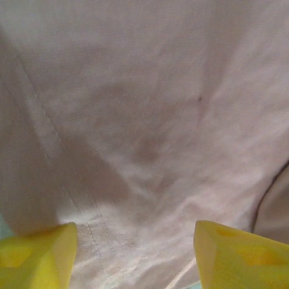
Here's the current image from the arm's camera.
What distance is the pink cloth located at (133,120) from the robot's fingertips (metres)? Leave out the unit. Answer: 0.047
